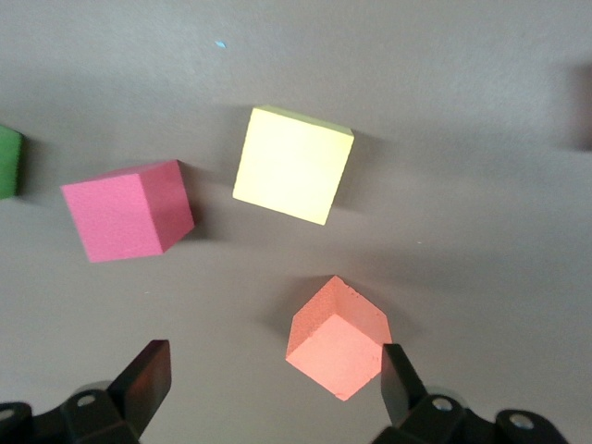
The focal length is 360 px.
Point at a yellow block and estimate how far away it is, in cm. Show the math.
Position in the image: (293, 166)
Edges: (243, 148), (341, 178)
Size in the image = √((341 - 243)² + (178 - 148)²) = 102 px
Physical size ≈ 6.4 cm
Distance from the camera = focal length × physical size / size in the image = 360 × 6.4 / 102 = 22.6 cm
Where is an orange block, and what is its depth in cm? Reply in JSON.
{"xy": [338, 338], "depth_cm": 26.8}
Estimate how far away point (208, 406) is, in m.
0.384
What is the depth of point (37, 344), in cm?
37.7
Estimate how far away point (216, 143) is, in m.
0.285
